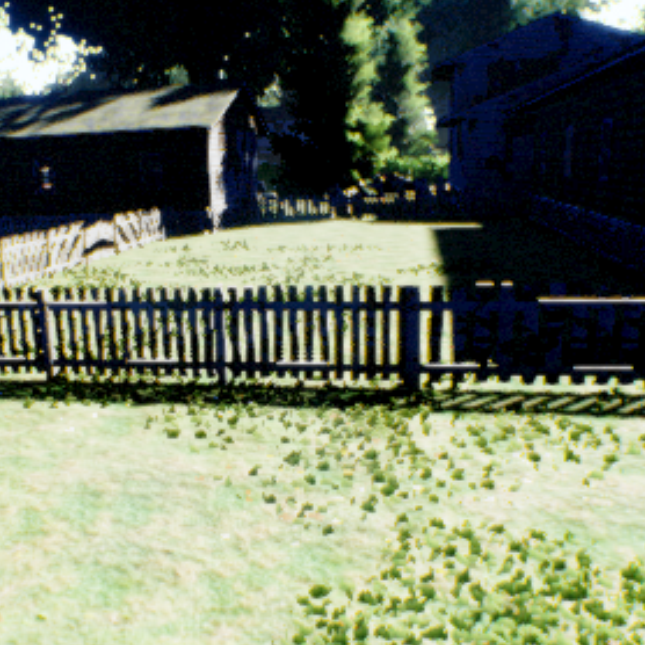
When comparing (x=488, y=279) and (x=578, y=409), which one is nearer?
(x=578, y=409)

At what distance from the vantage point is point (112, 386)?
9.65 m

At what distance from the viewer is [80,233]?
22.3 meters

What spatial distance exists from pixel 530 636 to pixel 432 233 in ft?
83.8

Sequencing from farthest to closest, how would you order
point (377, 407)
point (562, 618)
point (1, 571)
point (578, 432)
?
1. point (377, 407)
2. point (578, 432)
3. point (1, 571)
4. point (562, 618)

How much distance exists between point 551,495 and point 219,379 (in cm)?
470

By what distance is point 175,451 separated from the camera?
293 inches

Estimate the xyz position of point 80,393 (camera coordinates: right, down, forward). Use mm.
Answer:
(-3164, 926, 9259)

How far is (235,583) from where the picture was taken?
5.04 m

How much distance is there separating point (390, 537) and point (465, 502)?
0.91 m

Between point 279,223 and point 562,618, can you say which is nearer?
point 562,618

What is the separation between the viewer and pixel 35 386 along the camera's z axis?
979 cm

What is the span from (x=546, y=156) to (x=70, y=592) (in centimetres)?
2838

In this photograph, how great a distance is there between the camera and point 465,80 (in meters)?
45.7

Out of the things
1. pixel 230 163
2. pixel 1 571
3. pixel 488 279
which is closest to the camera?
pixel 1 571

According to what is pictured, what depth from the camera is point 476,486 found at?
6.67m

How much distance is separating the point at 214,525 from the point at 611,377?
613cm

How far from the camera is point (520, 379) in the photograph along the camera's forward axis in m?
9.44

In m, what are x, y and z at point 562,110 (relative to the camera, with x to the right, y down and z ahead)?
(8.01, -7.19, 27.14)

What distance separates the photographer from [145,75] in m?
44.9

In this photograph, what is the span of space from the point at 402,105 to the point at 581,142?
56.1 meters

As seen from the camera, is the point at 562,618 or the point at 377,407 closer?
the point at 562,618

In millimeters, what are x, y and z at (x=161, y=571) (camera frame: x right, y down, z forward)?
(-1177, 1807, 5168)
